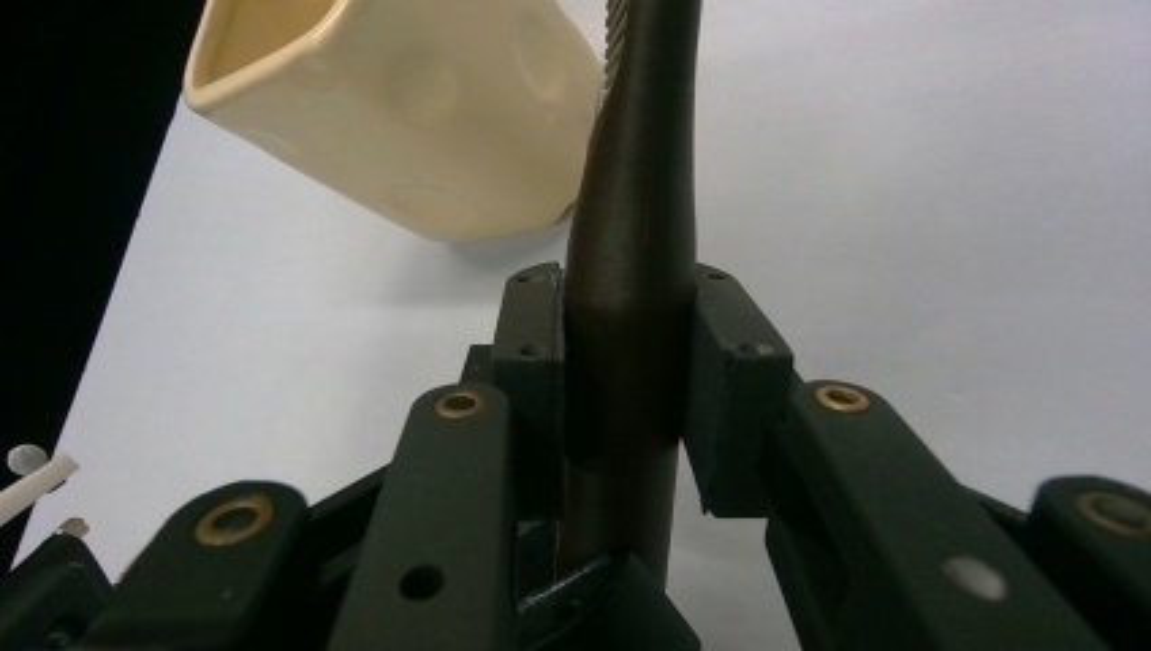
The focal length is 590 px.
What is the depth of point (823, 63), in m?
0.190
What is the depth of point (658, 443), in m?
0.095
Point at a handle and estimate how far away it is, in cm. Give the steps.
Location: (639, 272)
Opposite edges: (565, 289), (692, 293)
Span in pixels = √((692 − 565)² + (293 − 289)²) = 127 px
Real span ≈ 2.0 cm
Depth = focal length × real span ÷ span in pixels = 590 × 2.0 ÷ 127 = 9.3 cm
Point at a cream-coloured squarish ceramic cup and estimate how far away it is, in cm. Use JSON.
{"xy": [394, 112], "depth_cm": 15.9}
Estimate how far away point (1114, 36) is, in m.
0.149
